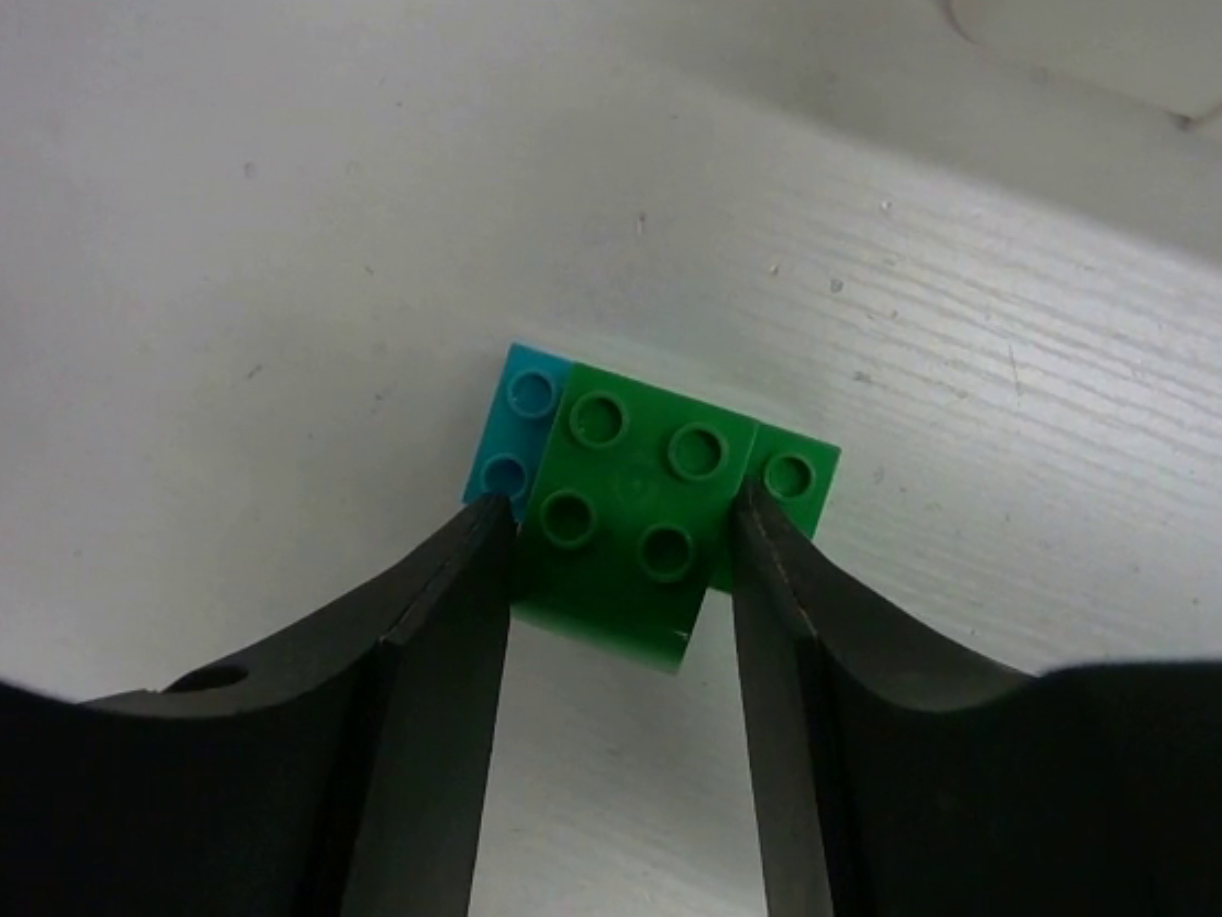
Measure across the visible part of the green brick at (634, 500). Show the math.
Actual size ≈ 4.0 cm
Opposite edges: (590, 635), (671, 393)
Size in pixels = √((671 - 590)² + (635 - 393)²) = 255 px
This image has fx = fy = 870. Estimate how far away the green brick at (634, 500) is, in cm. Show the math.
Depth = focal length · actual size / size in pixels = 870 · 4.0 / 255 = 13.6 cm
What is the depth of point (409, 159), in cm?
19.2
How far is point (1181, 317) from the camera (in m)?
0.18
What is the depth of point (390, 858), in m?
0.08
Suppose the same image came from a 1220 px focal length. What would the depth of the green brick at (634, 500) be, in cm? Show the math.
Depth = focal length · actual size / size in pixels = 1220 · 4.0 / 255 = 19.1 cm
